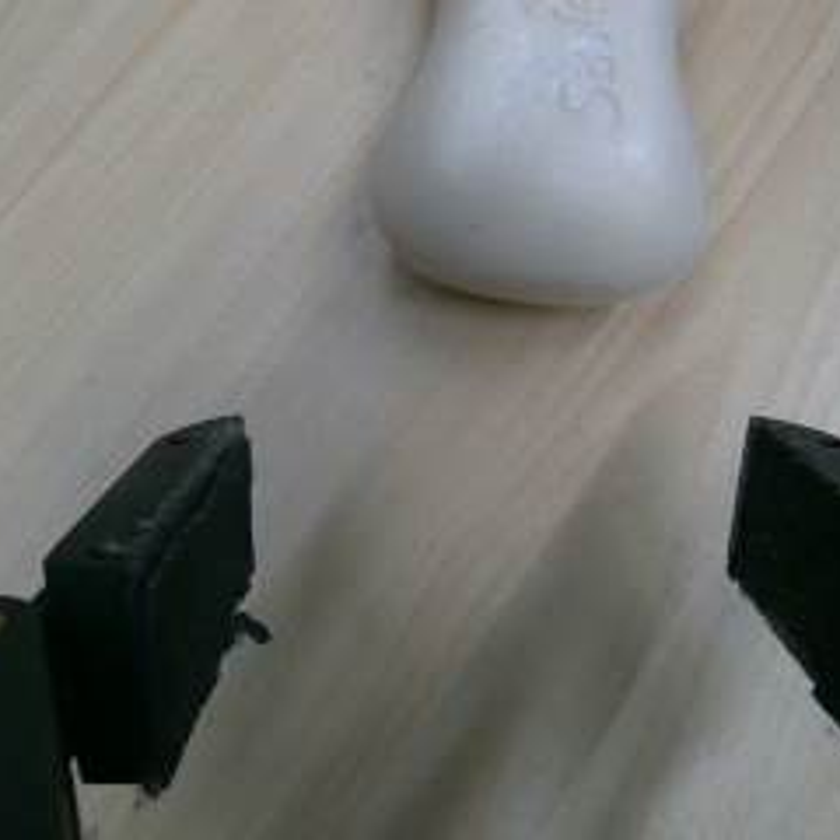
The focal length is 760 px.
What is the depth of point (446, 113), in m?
0.109
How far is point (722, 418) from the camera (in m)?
0.129
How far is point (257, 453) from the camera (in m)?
0.130
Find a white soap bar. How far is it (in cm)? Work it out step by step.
Location: (537, 183)
Opposite edges: (379, 152), (698, 152)
Size in the image = 698 − 379 = 319 px
Actual size ≈ 4.8 cm
Distance = focal length × actual size ÷ size in the image = 760 × 4.8 ÷ 319 = 11.4 cm
